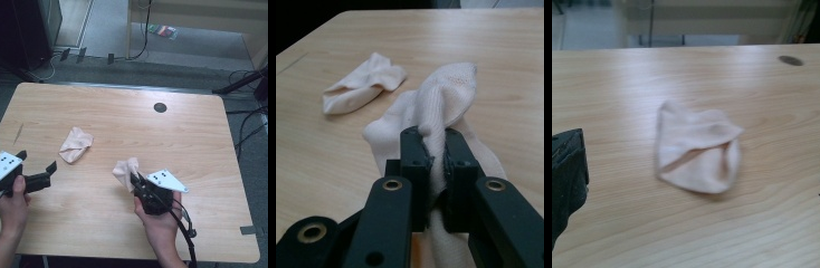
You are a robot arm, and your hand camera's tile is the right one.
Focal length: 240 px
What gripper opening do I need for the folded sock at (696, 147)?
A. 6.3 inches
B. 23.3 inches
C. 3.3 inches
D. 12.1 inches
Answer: C. 3.3 inches
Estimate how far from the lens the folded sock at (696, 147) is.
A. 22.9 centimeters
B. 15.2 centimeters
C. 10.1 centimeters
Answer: A. 22.9 centimeters
